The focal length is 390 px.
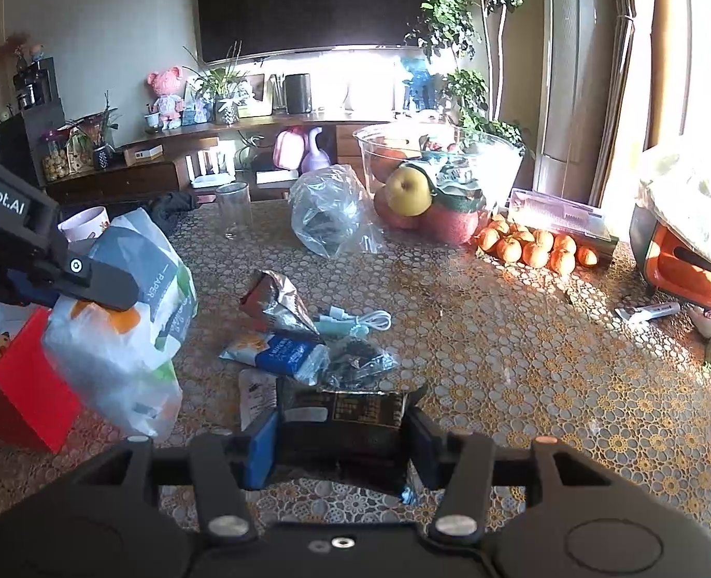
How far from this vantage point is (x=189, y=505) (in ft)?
0.74

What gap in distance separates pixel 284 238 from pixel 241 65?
169.4 cm

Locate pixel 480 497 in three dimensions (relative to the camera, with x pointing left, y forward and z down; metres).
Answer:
(-0.024, 0.062, 0.038)

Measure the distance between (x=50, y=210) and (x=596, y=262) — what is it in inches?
24.75

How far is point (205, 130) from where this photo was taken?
1.73 m

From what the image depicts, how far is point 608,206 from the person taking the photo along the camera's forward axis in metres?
1.27

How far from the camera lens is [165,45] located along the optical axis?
1.68 m

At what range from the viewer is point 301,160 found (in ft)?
5.83

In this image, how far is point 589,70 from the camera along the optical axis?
1142mm

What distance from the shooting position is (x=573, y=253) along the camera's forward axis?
0.51 m

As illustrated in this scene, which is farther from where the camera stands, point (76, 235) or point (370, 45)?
point (370, 45)

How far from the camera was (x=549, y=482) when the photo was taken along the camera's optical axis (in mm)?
65

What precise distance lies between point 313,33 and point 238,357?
180.5cm

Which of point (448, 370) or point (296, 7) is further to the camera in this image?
point (296, 7)

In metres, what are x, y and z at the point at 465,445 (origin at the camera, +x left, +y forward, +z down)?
(-0.027, 0.086, 0.037)

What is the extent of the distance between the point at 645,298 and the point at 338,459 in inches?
20.81

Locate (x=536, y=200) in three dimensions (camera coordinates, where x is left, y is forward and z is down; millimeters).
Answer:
(-294, 571, -149)

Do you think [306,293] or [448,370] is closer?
[448,370]

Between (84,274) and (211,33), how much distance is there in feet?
6.84

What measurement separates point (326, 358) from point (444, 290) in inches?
7.20

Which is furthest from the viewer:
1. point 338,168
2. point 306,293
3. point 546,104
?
point 546,104

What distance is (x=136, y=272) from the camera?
0.17m

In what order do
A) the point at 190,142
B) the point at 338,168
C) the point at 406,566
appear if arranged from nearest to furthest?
the point at 406,566
the point at 338,168
the point at 190,142
